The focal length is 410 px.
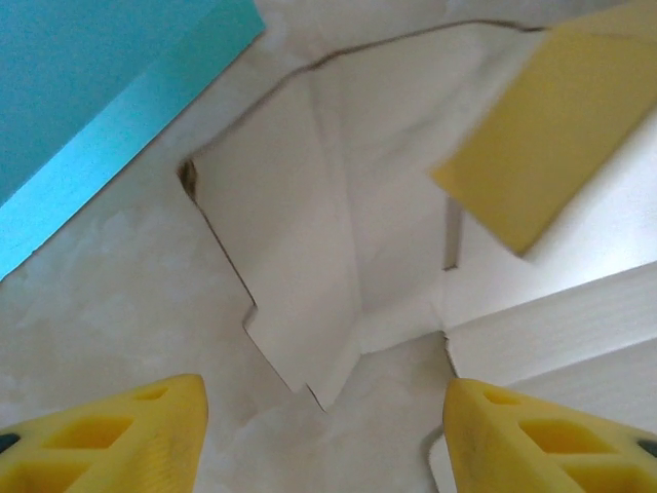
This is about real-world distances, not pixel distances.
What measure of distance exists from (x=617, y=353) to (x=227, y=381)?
163mm

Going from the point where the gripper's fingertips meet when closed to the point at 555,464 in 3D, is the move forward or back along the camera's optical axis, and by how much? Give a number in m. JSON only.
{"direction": "back", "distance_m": 0.036}

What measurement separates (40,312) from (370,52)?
204 millimetres

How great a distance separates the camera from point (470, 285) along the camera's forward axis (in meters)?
0.174

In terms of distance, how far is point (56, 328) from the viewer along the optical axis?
0.184m

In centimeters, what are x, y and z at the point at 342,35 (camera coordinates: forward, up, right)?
(21.3, 11.4, 1.1)

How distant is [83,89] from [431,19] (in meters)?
0.176

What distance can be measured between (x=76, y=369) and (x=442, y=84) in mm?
216

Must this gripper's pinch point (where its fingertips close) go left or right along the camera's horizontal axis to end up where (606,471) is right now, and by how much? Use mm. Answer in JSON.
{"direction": "right", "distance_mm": 41}

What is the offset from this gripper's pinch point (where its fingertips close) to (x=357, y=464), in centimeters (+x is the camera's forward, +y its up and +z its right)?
(6.7, -5.2, 1.4)

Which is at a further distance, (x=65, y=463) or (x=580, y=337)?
(x=580, y=337)

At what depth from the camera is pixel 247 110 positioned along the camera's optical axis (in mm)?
205

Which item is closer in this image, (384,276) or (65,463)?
(65,463)

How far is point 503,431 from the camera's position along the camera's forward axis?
6.7cm

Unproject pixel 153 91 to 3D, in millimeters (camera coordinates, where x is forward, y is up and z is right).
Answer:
(191, 75, -80)

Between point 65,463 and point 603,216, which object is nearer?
point 65,463

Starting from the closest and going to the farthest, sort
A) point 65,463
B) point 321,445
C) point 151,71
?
point 65,463 → point 321,445 → point 151,71

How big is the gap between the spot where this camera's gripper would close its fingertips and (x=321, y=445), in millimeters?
83

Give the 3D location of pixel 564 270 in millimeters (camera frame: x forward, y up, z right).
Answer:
(173, -9, 105)

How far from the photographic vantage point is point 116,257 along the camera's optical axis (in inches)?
7.50

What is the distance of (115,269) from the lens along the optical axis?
18.9cm

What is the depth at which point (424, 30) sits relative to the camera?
210mm

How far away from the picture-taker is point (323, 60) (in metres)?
0.210

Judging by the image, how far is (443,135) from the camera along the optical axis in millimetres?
189

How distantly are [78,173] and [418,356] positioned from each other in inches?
6.87

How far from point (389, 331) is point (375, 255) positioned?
0.033 m

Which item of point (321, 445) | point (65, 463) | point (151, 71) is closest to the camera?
point (65, 463)
